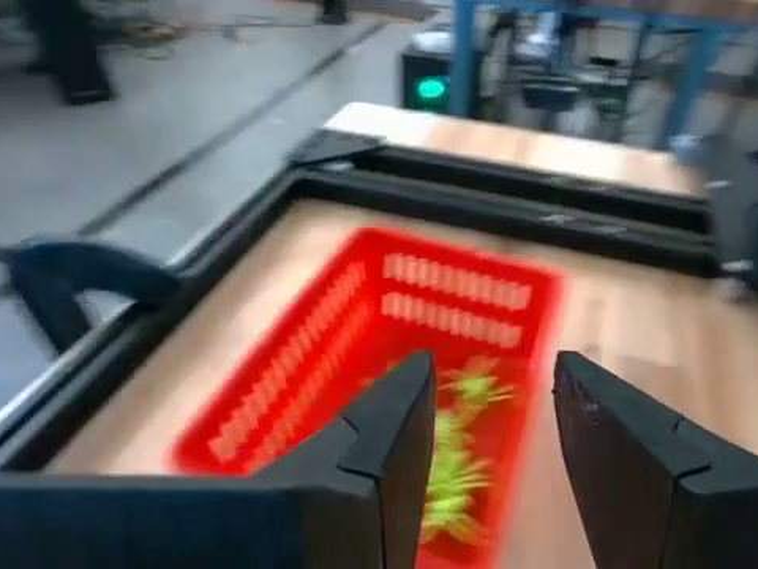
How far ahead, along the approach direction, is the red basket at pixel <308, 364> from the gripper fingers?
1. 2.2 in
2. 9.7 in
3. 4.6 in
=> 3
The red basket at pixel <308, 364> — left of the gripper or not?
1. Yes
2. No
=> 1
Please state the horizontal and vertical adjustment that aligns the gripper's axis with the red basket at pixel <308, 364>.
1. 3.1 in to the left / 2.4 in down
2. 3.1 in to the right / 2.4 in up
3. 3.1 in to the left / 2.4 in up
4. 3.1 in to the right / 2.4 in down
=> 1
